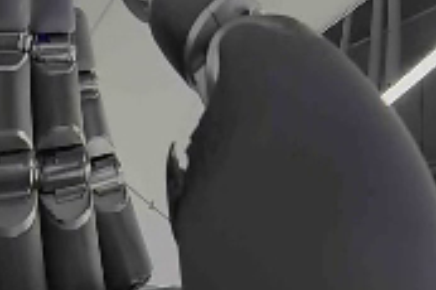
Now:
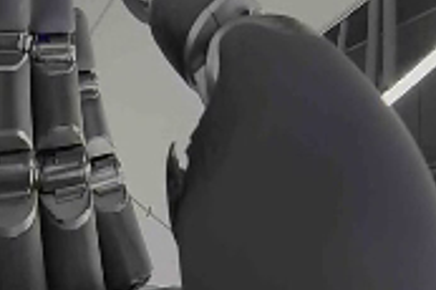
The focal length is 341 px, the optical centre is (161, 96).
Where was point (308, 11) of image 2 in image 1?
[308, 11]
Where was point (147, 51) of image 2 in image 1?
[147, 51]
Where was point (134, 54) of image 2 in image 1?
[138, 48]
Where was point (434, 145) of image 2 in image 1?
out of view
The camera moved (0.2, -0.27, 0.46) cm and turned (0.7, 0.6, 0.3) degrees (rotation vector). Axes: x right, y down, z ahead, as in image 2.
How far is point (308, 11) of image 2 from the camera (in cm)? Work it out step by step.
In image 1: (308, 11)
Lens distortion: too large to triangulate
Estimated depth ≈ 164.0 cm
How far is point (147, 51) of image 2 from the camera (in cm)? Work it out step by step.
In image 1: (147, 51)
Lens distortion: too large to triangulate
Estimated depth ≈ 172.1 cm
